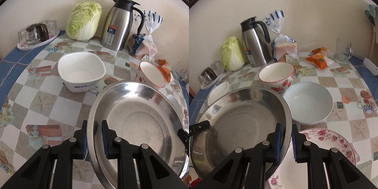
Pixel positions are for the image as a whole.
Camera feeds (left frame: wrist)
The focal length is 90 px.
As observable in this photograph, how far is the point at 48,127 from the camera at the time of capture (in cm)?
17.4

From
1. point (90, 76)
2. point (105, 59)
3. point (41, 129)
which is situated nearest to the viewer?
point (41, 129)

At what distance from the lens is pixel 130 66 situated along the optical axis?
1.109ft

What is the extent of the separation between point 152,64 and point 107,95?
0.43m

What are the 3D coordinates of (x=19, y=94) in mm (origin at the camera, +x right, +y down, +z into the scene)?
(-225, -4, 199)

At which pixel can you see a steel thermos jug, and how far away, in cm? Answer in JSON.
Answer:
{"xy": [119, 26], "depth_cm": 28.8}

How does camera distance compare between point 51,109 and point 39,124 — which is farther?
point 51,109

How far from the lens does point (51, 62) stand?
282 mm

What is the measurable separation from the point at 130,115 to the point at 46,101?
20.2 cm

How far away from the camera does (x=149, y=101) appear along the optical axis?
0.609 ft

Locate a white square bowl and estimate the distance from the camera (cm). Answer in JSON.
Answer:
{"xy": [81, 73], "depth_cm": 27.0}

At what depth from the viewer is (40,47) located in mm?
328

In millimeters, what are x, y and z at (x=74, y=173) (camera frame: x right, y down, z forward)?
(-41, 166, 131)

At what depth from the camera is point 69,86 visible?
0.19m

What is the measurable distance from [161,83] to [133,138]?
23.6 centimetres

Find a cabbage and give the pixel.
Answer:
(84, 20)

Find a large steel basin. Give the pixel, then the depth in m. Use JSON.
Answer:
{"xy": [138, 128], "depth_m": 0.145}

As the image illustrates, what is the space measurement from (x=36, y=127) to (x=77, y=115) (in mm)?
106

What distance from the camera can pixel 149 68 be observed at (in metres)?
0.28

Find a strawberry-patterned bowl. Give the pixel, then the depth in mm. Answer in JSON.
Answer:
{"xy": [151, 75], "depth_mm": 291}

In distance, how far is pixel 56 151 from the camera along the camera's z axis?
2.45 inches

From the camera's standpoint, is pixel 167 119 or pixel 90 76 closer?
pixel 167 119
